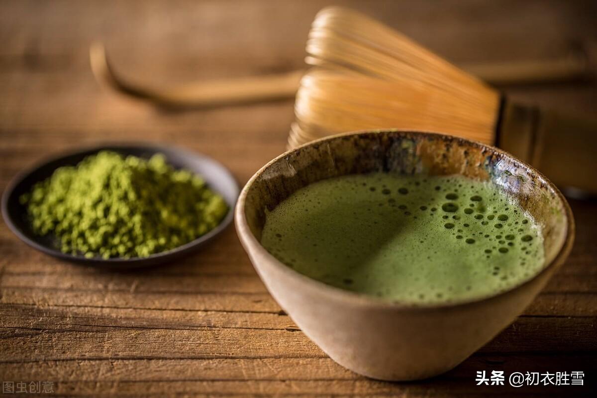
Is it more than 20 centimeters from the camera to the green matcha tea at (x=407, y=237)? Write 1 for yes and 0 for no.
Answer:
1
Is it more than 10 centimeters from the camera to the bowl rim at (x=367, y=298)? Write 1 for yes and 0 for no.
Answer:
1
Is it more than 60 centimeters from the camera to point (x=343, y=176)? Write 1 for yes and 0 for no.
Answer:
0
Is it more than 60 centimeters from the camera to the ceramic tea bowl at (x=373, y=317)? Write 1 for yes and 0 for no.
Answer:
0
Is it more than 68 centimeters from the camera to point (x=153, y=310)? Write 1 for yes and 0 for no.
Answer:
0
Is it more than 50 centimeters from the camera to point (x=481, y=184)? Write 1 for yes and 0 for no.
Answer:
0
